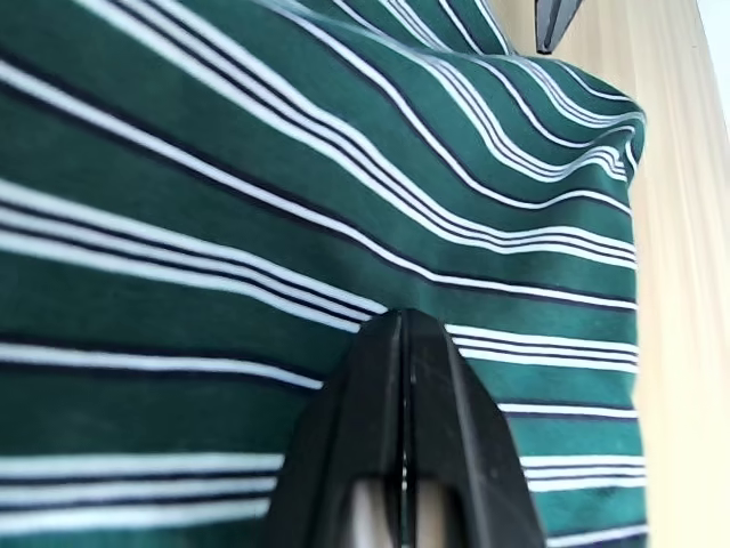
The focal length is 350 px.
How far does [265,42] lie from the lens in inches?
3.38

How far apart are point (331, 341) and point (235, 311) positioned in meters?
0.025

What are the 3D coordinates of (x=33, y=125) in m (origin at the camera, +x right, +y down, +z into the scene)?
(-0.064, -0.032, 0.064)

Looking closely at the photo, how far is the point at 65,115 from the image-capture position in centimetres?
6.7

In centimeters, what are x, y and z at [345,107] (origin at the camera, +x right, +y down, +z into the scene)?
(-0.8, -5.1, 9.6)

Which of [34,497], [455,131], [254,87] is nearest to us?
[34,497]

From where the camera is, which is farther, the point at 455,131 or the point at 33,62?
the point at 455,131

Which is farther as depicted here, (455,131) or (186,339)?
(455,131)

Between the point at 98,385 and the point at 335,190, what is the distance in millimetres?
68

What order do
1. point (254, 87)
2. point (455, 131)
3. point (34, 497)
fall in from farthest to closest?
point (455, 131) → point (254, 87) → point (34, 497)

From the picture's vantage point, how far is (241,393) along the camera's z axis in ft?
0.257

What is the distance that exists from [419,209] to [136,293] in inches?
3.09

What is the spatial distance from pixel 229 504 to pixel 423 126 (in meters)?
0.115

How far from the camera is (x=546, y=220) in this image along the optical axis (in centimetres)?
13.3

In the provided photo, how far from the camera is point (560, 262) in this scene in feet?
0.412

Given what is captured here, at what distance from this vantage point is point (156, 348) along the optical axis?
0.235 feet

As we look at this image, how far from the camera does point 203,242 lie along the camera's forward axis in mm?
79

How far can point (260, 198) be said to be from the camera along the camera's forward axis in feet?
0.275

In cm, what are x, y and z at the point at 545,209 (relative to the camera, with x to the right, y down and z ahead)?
(6.7, -3.3, 13.5)

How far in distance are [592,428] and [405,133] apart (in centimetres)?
11.3

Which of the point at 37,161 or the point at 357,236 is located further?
the point at 357,236

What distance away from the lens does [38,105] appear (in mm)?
64

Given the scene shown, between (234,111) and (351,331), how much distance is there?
61 mm
